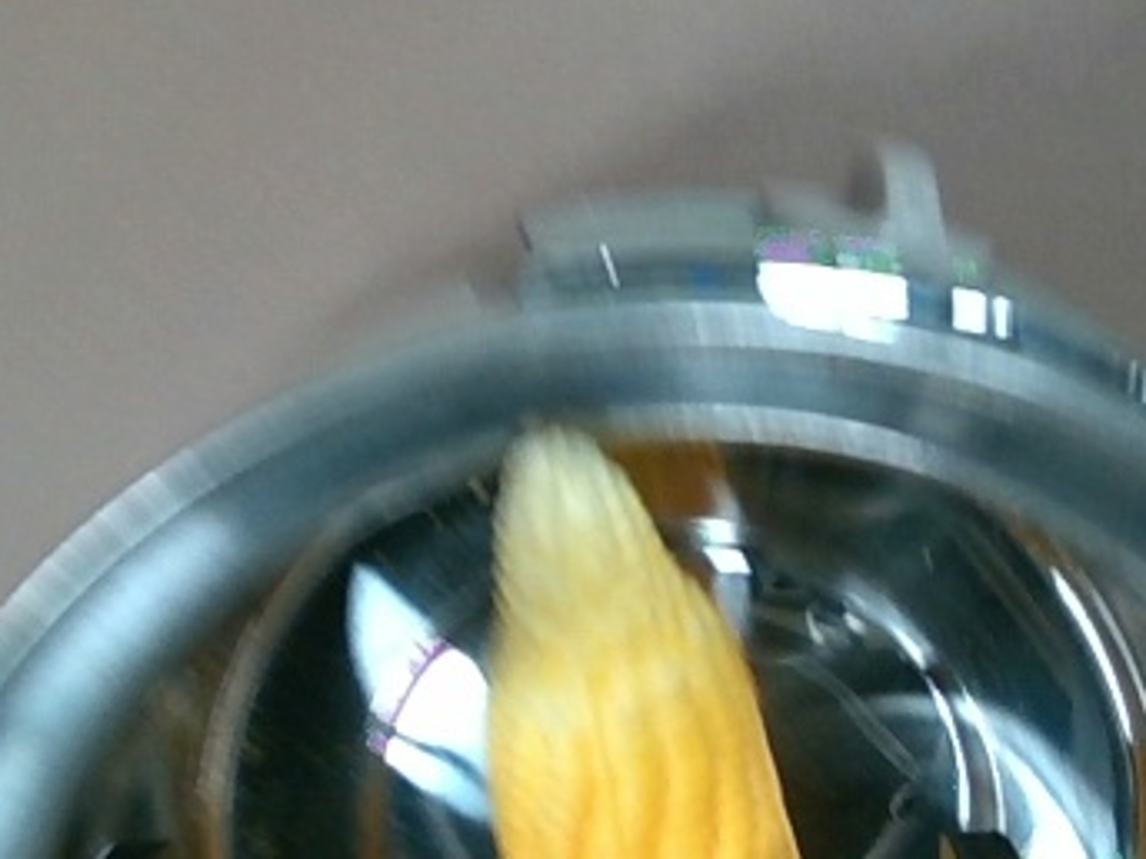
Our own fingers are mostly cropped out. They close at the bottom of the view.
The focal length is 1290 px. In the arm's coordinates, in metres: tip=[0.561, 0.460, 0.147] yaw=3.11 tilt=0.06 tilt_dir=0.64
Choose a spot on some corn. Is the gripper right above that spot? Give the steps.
Corn: pixel (647, 847)
Spot straight below the gripper: (572, 837)
Gap right in the picture ≈ 0.010 m
Gap up in the picture ≈ -0.002 m
Picture right, in the arm's axes = (cos(yaw), sin(yaw)) = (cos(3.11), sin(3.11)) = (-1.000, 0.032)
Picture up, in the arm's axes = (-sin(yaw), cos(yaw)) = (-0.032, -1.000)
Move = gap right × picture right + gap up × picture up = 0.010 × (-1.000, 0.032) + (-0.002) × (-0.032, -1.000) = (-0.010, 0.002) m
Goal = tip + move = (0.561, 0.460) + (-0.010, 0.002) = (0.551, 0.462) m
Distance to move = √((-0.010)² + 0.002²) = 0.010 m
Lined up (within 0.02 m)? 0.010 < 0.02, so yes
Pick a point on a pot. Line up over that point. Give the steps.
Pot: pixel (81, 580)
Spot straight below the gripper: (572, 837)
Gap right in the picture ≈ -0.057 m
Gap up in the picture ≈ 0.038 m
Picture right, in the arm's axes = (cos(yaw), sin(yaw)) = (cos(3.11), sin(3.11)) = (-1.000, 0.032)
Picture up, in the arm's axes = (-sin(yaw), cos(yaw)) = (-0.032, -1.000)
Move = gap right × picture right + gap up × picture up = -0.057 × (-1.000, 0.032) + 0.038 × (-0.032, -1.000) = (0.056, -0.040) m
Goal = tip + move = (0.561, 0.460) + (0.056, -0.040) = (0.617, 0.420) m
Distance to move = √(0.056² + (-0.040)²) = 0.069 m
Lined up to begin with (within 0.02 m)? 0.069 ≥ 0.02, so no
